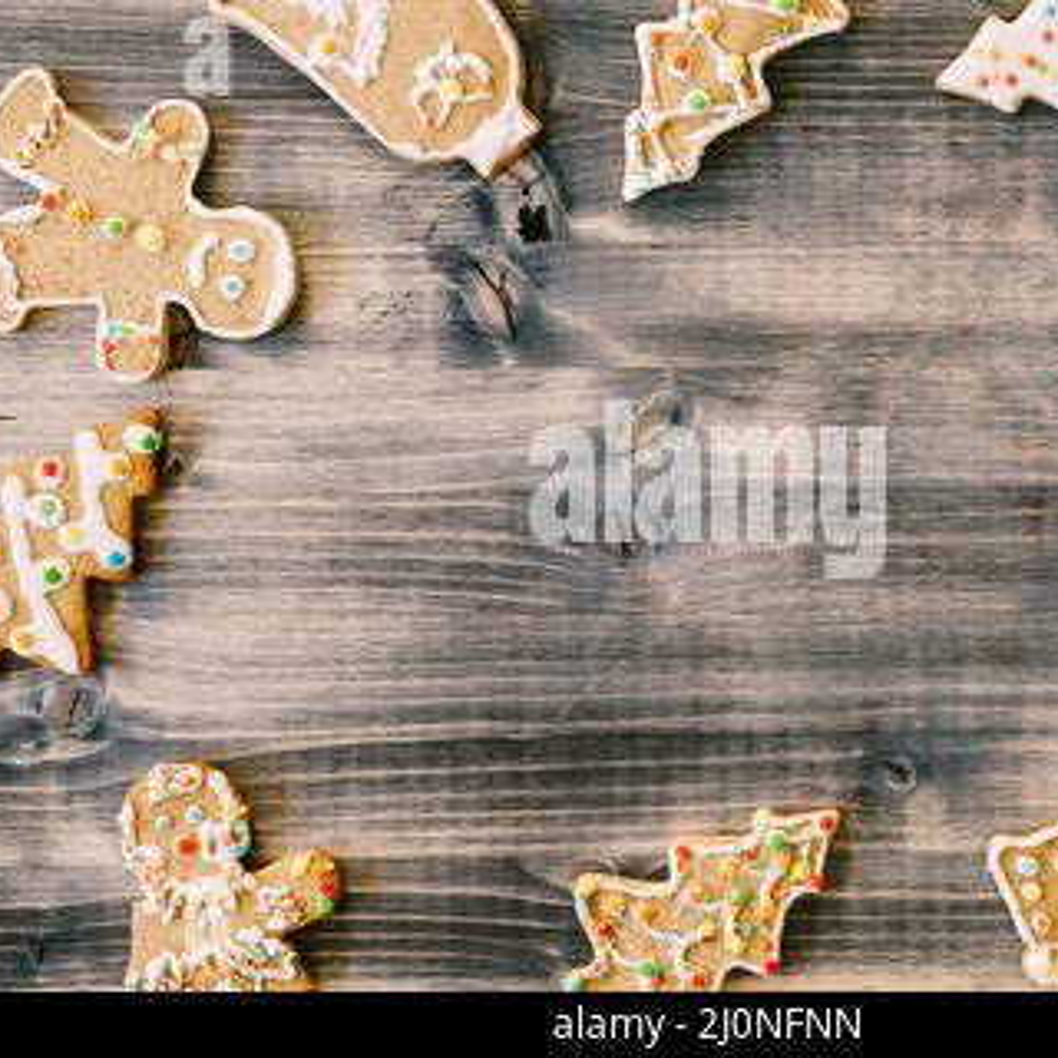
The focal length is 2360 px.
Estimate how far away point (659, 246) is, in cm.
65.1
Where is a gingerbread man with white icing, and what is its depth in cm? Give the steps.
Location: (213, 891)
Edges: (150, 772), (272, 990)
Apparent size = √((272 − 150)² + (990 − 772)²) = 250 px
Physical size ≈ 6.9 cm
Distance from the camera = focal length × physical size ÷ apparent size = 2360 × 6.9 ÷ 250 = 65.1 cm
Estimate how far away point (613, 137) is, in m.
0.648
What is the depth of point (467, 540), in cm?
65.4
